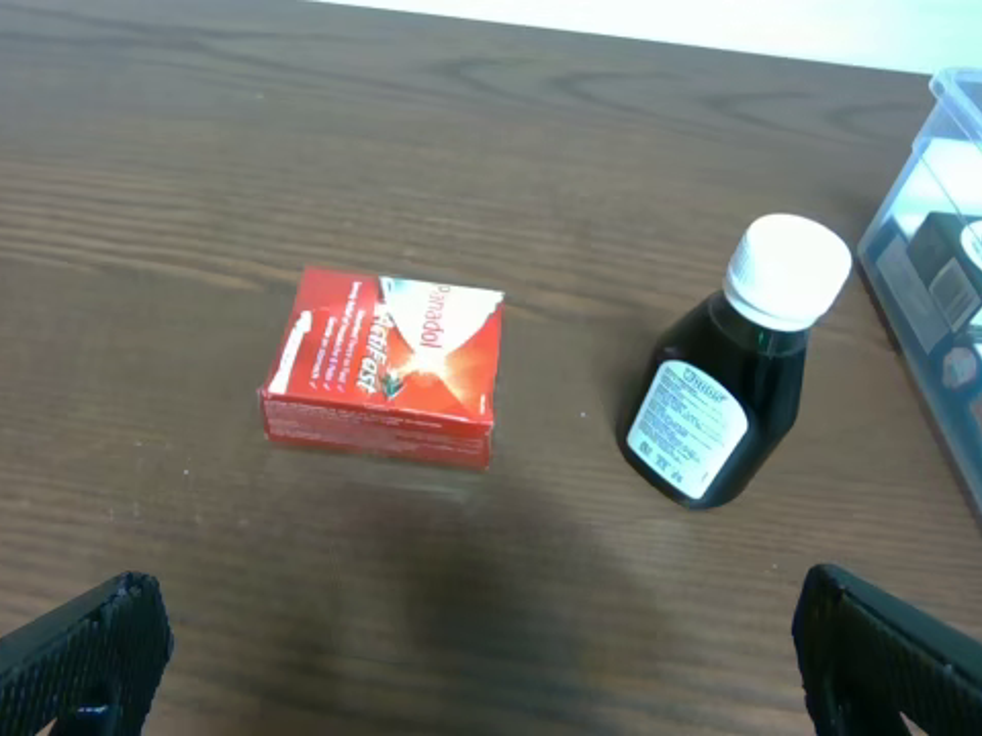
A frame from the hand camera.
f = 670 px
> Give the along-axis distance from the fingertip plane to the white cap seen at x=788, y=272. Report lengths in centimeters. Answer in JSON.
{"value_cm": 10.5}
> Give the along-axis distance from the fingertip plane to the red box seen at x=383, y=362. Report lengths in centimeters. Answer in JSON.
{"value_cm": 15.4}
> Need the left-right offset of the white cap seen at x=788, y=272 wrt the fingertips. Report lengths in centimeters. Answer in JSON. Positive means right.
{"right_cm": 9.0}
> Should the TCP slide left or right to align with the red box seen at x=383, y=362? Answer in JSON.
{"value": "left"}
